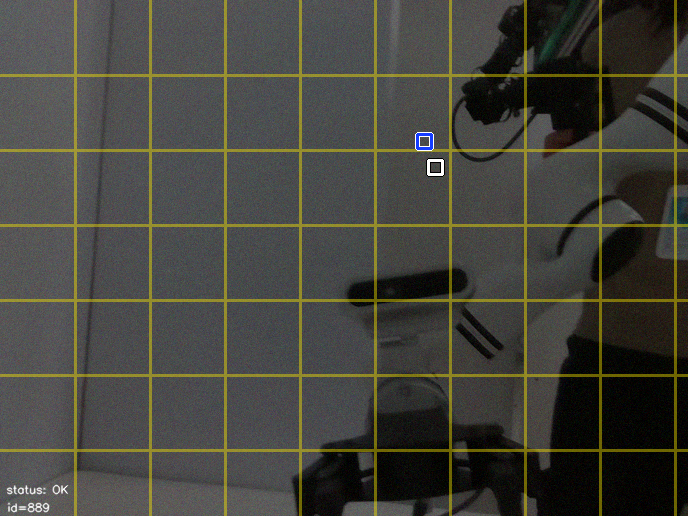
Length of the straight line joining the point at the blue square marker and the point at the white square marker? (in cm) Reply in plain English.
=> Measured in 3D, the distance from the point at the blue square marker to the point at the white square marker is 8.4 cm.
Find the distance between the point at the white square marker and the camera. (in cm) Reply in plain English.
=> Seen from the camera, the point at the white square marker lies at a depth of 191.4 cm.
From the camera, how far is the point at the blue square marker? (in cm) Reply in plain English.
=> In this image, the depth of the point at the blue square marker is roughly 191.9 cm.
